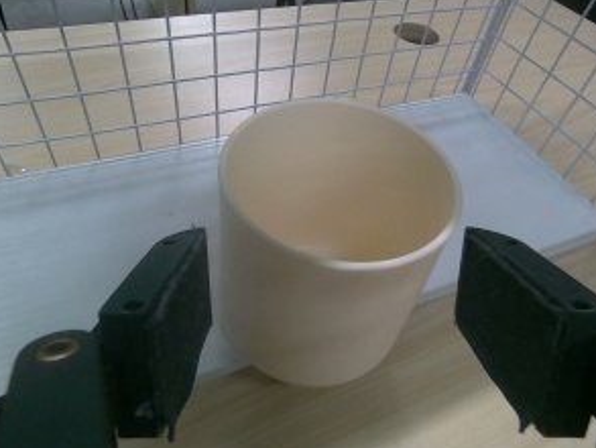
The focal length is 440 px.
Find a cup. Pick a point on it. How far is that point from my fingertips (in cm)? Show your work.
Where the fingertips would meet: pixel (328, 261), depth ≈ 11.4 cm
Cup: pixel (332, 294), depth ≈ 12.8 cm
Forward = object depth - fingertip depth = 12.8 - 11.4 = 1.4 cm
Right of the fingertips ≈ 0.2 cm
Down from the fingertips ≈ 1.0 cm
Distance = √(forward² + right² + down²) = √(1.4² + 0.2² + 1.0²) = 1.7 cm
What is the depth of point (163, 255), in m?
0.088
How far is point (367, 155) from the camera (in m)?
0.182
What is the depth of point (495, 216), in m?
0.274
